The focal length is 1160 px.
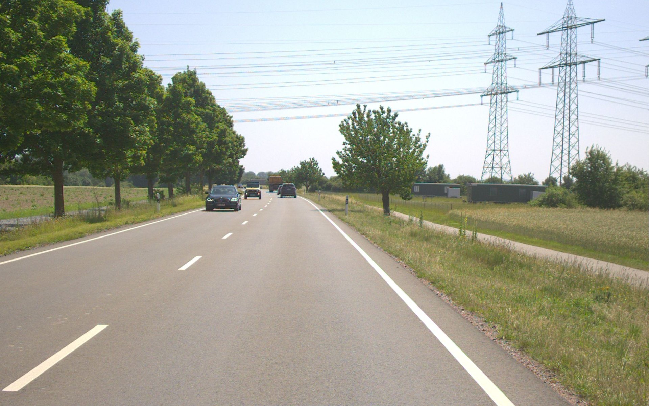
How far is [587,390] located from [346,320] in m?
4.91

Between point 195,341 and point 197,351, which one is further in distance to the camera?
point 195,341

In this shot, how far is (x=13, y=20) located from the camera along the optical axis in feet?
100

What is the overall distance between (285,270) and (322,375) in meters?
11.0

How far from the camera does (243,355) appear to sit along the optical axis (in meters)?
10.4

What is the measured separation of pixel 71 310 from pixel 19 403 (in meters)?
5.98

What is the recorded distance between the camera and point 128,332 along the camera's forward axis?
11.9 meters

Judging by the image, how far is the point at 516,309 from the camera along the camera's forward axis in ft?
47.0

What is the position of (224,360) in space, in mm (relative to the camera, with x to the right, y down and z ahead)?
(-848, 1393, 10086)

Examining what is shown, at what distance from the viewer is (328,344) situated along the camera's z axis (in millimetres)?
11121

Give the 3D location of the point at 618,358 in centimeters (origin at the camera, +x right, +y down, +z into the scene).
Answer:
(267, 143, 1045)

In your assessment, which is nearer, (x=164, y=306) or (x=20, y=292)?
(x=164, y=306)

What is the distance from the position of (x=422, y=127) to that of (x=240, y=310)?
57.3 meters

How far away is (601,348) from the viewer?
11.0 meters

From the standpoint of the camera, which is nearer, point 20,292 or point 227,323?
point 227,323

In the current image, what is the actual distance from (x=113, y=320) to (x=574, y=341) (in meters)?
5.02

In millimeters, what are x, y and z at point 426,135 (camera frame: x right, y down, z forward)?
(6350, -3861, 70797)

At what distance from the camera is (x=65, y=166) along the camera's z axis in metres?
47.0

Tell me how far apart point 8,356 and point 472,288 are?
8.56 meters

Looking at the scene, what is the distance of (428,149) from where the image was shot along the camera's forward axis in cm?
7075

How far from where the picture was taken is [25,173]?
48.0 m

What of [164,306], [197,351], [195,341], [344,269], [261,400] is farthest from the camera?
[344,269]

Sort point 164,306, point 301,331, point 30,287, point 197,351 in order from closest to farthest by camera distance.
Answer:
1. point 197,351
2. point 301,331
3. point 164,306
4. point 30,287
